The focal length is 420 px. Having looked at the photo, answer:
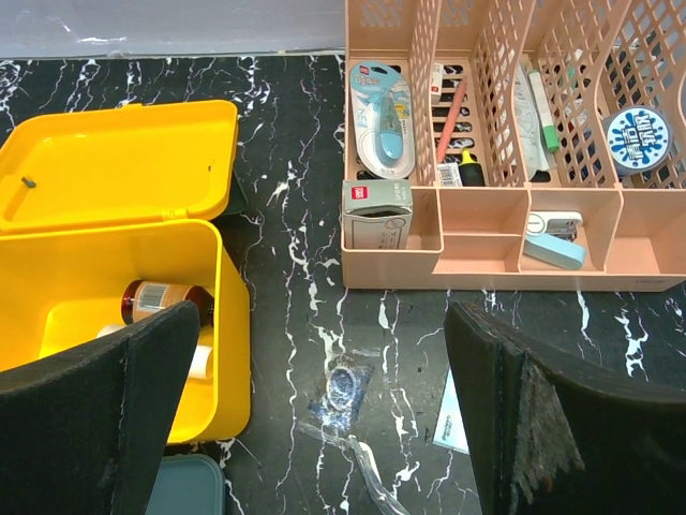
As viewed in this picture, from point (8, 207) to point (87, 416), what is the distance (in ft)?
1.195

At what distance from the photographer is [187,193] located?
0.374 m

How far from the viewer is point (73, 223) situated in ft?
1.066

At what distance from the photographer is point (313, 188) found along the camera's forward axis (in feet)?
1.560

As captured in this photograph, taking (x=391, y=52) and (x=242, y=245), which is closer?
(x=242, y=245)

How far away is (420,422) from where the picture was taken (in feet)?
1.229

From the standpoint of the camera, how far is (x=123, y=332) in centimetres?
10.6

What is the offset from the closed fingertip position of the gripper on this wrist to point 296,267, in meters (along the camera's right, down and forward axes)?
(-0.041, -0.010, 0.288)

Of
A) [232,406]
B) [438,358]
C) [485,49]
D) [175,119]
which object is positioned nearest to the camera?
[232,406]

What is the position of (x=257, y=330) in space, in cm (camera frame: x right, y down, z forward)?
(-8.4, 6.8, 41.1)

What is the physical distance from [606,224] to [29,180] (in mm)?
531

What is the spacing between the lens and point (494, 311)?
41.5 centimetres

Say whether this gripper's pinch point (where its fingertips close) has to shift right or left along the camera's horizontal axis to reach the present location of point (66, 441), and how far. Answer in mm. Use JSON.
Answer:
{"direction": "left", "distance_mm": 42}

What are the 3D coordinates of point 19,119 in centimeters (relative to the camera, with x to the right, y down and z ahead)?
(-40.6, -17.8, 52.3)

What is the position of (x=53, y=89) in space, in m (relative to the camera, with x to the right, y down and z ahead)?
(-0.379, -0.224, 0.543)

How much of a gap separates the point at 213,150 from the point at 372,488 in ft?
1.099

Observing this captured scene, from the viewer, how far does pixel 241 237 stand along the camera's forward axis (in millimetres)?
452

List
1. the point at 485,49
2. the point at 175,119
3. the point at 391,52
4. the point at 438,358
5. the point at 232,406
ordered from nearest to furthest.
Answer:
the point at 232,406, the point at 438,358, the point at 175,119, the point at 485,49, the point at 391,52

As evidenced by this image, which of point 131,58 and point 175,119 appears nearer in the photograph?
point 175,119

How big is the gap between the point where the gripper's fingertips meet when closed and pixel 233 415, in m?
0.220

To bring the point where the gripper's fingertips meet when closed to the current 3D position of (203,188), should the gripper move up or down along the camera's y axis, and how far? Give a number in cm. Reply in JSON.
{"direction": "up", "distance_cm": 8.2}

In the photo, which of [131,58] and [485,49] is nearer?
[485,49]

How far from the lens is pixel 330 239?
0.449m

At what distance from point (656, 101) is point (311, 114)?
37.7 cm

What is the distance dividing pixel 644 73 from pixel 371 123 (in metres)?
0.307

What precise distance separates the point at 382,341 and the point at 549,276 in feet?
0.545

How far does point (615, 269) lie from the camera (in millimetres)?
428
